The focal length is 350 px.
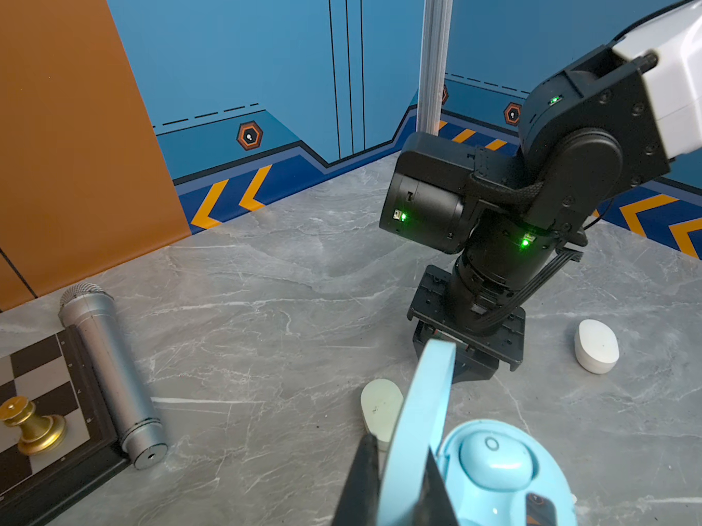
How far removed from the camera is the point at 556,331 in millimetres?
406

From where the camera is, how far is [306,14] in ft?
1.902

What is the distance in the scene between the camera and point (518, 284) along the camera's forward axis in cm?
24.1

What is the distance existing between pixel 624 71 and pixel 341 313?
1.184 feet

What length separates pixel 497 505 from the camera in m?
0.094

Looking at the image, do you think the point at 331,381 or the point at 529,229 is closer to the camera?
the point at 529,229

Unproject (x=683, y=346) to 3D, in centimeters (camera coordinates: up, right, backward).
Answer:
(-9.5, 40.3, -37.8)

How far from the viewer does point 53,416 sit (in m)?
0.321

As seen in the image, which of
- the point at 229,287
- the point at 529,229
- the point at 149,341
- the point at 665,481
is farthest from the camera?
the point at 229,287

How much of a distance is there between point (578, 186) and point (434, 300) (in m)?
0.160

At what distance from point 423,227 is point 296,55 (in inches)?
19.55

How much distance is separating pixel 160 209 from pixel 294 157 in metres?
0.242

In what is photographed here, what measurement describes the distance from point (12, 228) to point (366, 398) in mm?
474

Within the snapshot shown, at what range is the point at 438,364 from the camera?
0.096 metres

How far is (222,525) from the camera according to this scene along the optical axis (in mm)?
294

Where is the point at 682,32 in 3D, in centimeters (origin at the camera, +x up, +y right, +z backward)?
(10.1, 15.5, -14.2)

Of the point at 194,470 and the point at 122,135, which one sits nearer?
the point at 194,470

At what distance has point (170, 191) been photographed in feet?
1.877

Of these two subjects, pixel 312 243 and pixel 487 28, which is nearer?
pixel 312 243

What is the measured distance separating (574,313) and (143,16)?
648mm

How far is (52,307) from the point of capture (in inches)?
19.27

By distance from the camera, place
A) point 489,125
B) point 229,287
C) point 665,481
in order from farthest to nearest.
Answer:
point 489,125 → point 229,287 → point 665,481

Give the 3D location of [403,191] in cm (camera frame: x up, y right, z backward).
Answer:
(4.5, 3.6, -23.1)
